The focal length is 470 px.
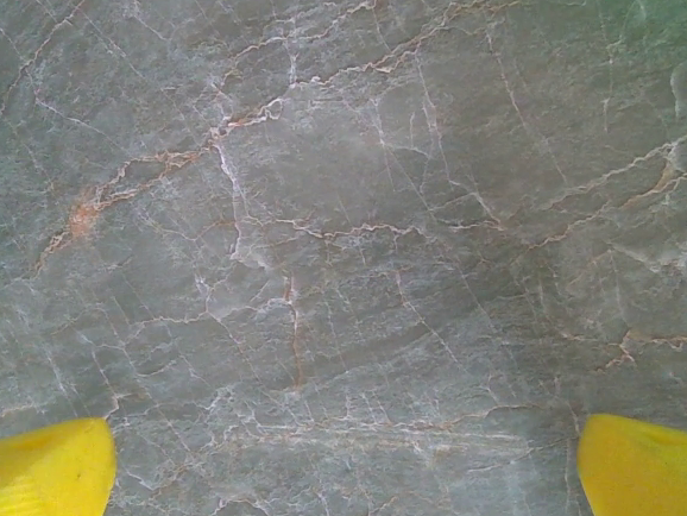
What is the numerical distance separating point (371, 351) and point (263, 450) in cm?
6.0

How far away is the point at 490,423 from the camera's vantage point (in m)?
0.157

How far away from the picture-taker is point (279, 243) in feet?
0.525

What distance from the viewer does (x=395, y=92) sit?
0.144 meters

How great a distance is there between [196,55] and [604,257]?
0.145 m

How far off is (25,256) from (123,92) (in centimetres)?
7.7

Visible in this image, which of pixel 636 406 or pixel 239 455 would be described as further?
pixel 239 455

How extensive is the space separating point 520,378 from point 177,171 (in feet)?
0.447

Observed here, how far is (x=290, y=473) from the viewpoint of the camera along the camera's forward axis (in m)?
0.176

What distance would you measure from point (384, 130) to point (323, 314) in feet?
0.212

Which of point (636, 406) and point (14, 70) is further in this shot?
point (14, 70)

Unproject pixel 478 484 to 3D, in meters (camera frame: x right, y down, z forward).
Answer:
(0.048, 0.080, 0.162)

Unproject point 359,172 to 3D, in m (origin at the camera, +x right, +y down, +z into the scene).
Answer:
(0.005, -0.027, 0.151)

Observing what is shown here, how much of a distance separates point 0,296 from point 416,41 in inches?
7.36

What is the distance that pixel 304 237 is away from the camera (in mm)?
158

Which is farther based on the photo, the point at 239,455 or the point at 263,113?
the point at 239,455

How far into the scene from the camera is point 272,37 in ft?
0.487

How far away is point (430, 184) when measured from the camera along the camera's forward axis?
14.7 centimetres

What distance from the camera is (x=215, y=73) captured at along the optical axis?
6.06 inches

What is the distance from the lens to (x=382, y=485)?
16.9cm

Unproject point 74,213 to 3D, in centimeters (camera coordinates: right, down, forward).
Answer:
(-10.1, -1.7, 17.4)
